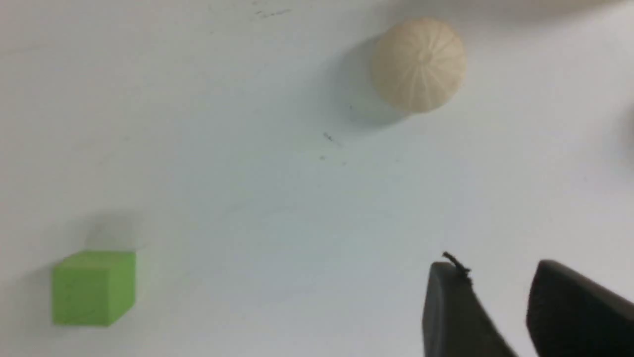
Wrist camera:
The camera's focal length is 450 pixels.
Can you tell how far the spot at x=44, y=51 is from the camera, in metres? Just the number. 0.281
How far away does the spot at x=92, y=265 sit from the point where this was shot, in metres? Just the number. 0.268
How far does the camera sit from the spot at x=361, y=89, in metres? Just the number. 0.274
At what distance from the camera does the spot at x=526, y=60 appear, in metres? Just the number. 0.268
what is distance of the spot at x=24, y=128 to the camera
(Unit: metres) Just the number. 0.287
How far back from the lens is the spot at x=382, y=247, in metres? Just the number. 0.284
